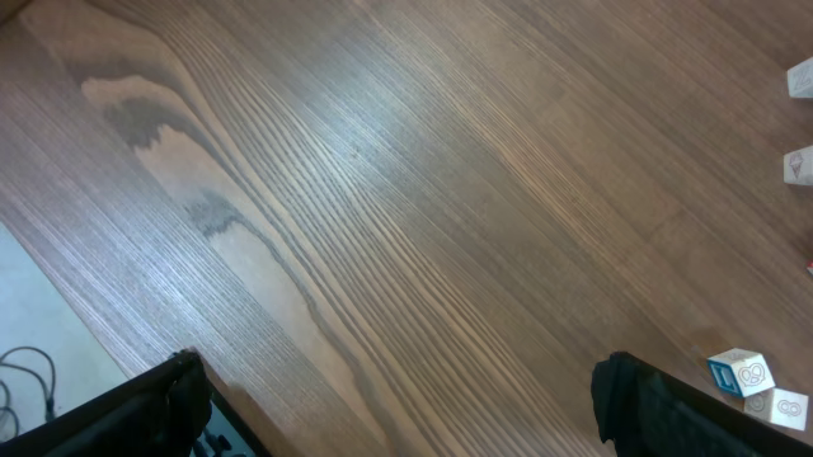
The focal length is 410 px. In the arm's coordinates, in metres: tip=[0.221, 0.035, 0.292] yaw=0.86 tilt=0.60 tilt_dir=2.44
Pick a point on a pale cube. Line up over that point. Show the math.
Pale cube: pixel (778, 405)
Spot straight below the gripper: (407, 309)
Gap right in the image ≈ 0.323 m
Gap up in the image ≈ -0.078 m
Image right, in the arm's axes = (cos(yaw), sin(yaw)) = (cos(0.86), sin(0.86)) = (0.652, 0.758)
Image up, in the arm's axes = (-sin(yaw), cos(yaw)) = (-0.758, 0.652)
Move = gap right × image right + gap up × image up = 0.323 × (0.652, 0.758) + (-0.078) × (-0.758, 0.652) = (0.270, 0.194) m
Target = tip + move = (0.221, 0.035) + (0.270, 0.194) = (0.491, 0.229) m
Distance to move = √(0.270² + 0.194²) = 0.332 m
Lined up before the move (within 0.02 m)? 0.332 ≥ 0.02, so no
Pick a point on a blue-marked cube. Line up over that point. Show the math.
Blue-marked cube: pixel (738, 367)
Spot straight below the gripper: (407, 309)
Gap right in the image ≈ 0.292 m
Gap up in the image ≈ -0.047 m
Image right, in the arm's axes = (cos(yaw), sin(yaw)) = (cos(0.86), sin(0.86)) = (0.652, 0.758)
Image up, in the arm's axes = (-sin(yaw), cos(yaw)) = (-0.758, 0.652)
Move = gap right × image right + gap up × image up = 0.292 × (0.652, 0.758) + (-0.047) × (-0.758, 0.652) = (0.226, 0.191) m
Target = tip + move = (0.221, 0.035) + (0.226, 0.191) = (0.447, 0.226) m
Distance to move = √(0.226² + 0.191²) = 0.296 m
Lined up before the move (within 0.02 m)? 0.296 ≥ 0.02, so no
